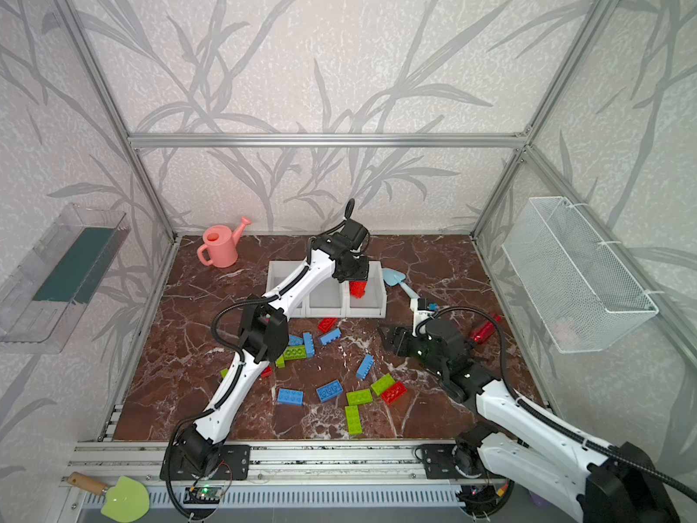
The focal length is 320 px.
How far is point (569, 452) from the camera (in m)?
0.449
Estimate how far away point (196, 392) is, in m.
0.863
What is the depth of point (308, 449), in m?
0.782
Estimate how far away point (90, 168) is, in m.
0.834
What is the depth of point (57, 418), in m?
0.730
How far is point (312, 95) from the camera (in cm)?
88.6
